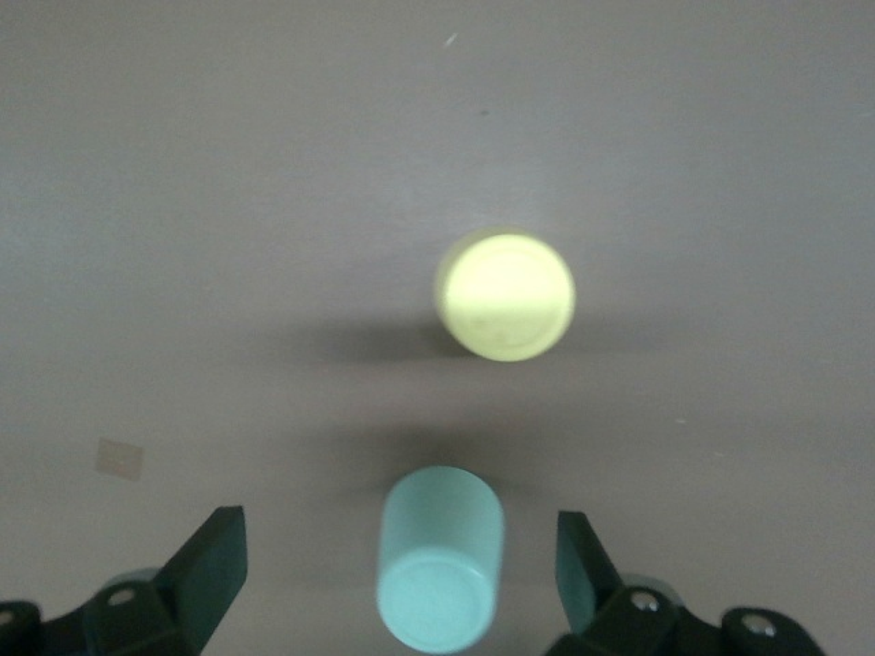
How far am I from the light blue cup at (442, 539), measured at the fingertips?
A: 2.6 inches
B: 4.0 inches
B: 4.0 inches
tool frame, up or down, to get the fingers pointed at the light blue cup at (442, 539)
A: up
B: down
B: down
